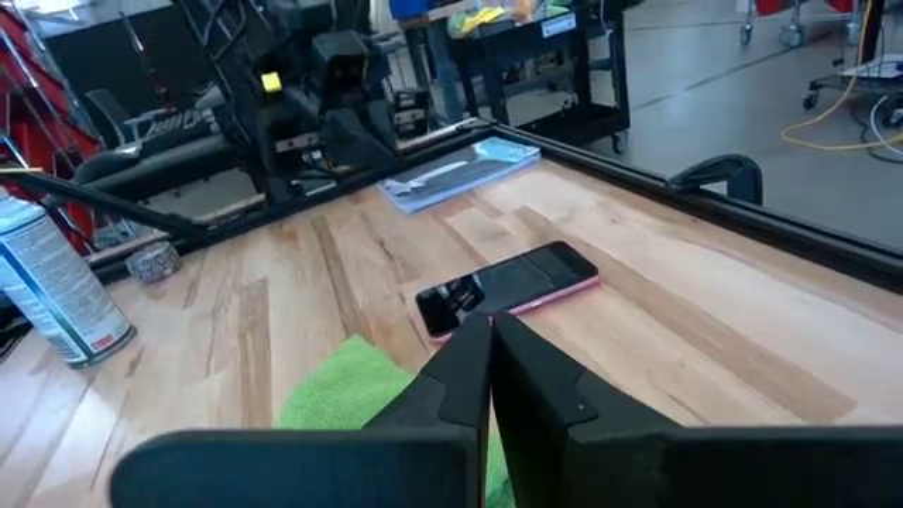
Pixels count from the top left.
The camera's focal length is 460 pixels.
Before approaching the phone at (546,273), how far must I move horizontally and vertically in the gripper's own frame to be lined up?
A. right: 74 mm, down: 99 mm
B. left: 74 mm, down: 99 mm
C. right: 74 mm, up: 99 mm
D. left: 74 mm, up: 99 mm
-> A.
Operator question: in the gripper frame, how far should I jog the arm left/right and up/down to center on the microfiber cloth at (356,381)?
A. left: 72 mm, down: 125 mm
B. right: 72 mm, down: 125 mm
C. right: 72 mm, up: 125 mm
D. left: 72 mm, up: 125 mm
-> A.
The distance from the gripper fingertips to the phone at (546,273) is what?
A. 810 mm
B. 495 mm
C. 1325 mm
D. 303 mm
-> D.
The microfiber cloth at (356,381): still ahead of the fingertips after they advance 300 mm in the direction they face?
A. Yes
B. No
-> B.
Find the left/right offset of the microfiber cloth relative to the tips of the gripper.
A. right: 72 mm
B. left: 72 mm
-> B.
